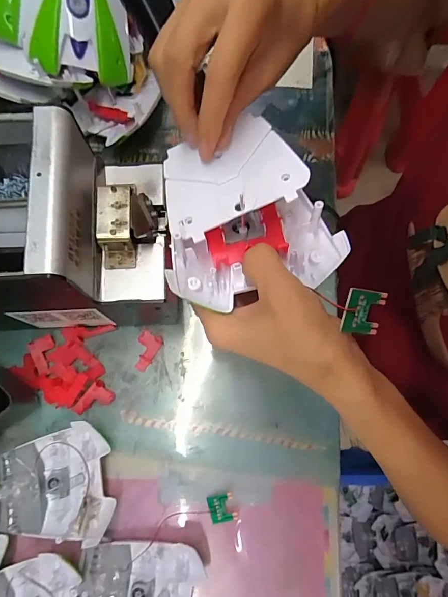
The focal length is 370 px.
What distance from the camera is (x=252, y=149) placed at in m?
0.229

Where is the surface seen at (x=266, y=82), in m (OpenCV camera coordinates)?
(0.024, -0.124, 0.228)

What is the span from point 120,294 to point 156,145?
0.179 metres

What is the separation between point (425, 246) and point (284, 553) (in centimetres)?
29.5

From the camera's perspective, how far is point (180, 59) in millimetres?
200

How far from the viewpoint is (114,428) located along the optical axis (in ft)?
1.108

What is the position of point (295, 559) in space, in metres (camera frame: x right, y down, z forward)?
(0.064, 0.238, 0.310)

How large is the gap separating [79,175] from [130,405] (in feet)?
0.686

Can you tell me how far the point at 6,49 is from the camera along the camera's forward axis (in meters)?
0.389

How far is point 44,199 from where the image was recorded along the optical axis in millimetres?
246

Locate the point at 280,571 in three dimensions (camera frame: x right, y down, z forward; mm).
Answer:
(51, 244, 303)

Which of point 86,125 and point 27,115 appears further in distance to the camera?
point 86,125

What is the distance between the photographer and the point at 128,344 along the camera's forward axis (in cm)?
36.2

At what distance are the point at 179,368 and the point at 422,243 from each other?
0.793 feet

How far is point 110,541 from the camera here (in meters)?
0.301

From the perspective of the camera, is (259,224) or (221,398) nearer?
(259,224)

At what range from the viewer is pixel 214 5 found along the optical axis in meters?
0.195

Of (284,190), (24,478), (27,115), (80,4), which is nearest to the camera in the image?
(284,190)

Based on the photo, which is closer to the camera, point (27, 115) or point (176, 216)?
point (176, 216)

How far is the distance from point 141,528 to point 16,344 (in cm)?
21.5

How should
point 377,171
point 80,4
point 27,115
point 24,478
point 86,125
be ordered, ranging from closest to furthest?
1. point 27,115
2. point 24,478
3. point 80,4
4. point 86,125
5. point 377,171

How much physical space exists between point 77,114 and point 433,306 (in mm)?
410

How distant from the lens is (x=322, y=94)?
0.443 meters
